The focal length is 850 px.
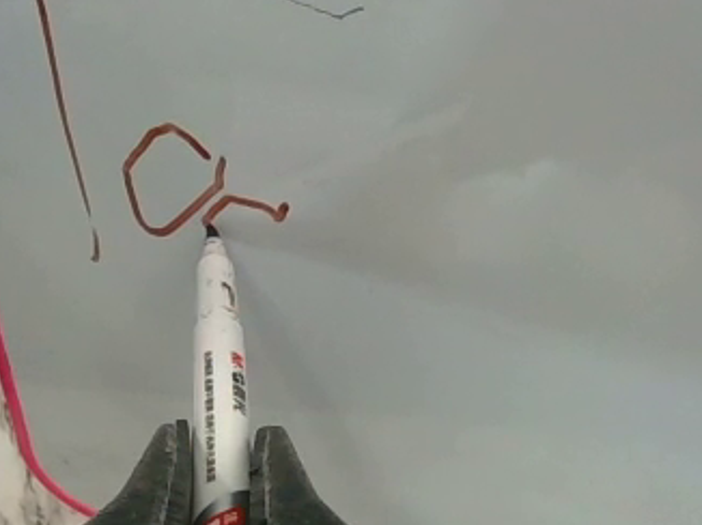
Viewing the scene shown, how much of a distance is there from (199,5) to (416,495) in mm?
136

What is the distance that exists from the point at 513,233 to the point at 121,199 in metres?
0.094

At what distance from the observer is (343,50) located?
157 millimetres

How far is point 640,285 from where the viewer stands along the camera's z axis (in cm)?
16.1

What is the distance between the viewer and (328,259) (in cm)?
18.9

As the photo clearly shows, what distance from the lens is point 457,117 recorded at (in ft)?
0.513

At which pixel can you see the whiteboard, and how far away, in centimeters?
(543, 246), 16.4 centimeters

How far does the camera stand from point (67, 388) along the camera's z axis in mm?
263

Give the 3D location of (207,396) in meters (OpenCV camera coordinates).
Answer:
(-0.025, 0.023, 0.144)

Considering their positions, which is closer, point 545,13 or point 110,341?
point 545,13

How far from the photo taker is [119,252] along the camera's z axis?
0.214m

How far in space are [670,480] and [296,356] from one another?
0.297 ft

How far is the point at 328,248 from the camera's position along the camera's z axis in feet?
0.614

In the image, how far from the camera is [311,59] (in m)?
0.161

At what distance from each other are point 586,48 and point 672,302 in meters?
0.050

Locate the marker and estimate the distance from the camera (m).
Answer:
[218, 353], 0.154 m

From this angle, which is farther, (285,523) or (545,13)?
(545,13)

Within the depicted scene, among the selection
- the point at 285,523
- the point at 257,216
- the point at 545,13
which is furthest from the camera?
the point at 257,216

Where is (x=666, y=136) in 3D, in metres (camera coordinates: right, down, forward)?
(0.051, -0.020, 0.144)
